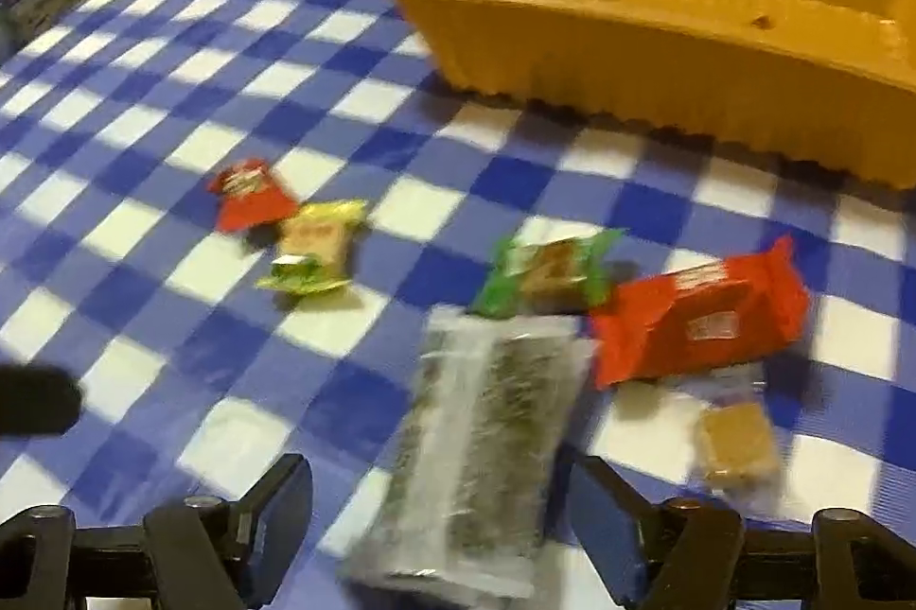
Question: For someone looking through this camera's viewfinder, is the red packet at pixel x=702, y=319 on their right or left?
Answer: Right

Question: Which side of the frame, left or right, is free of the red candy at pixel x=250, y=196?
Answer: Right

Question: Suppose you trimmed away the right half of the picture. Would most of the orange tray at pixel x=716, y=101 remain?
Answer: No

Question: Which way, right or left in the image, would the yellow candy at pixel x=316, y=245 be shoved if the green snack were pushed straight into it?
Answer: Left

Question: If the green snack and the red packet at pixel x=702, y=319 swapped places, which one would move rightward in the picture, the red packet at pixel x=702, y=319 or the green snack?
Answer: The green snack

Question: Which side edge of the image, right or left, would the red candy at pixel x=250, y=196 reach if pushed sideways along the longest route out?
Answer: Right

